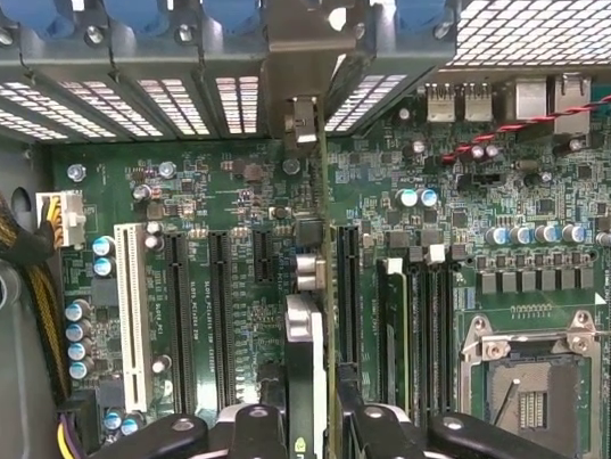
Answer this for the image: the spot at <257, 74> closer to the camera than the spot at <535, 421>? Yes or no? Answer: Yes.
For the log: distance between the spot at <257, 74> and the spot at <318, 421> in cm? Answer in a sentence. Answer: It's about 10.3 centimetres.
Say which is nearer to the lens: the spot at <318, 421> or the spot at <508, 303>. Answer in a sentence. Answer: That's the spot at <318, 421>.
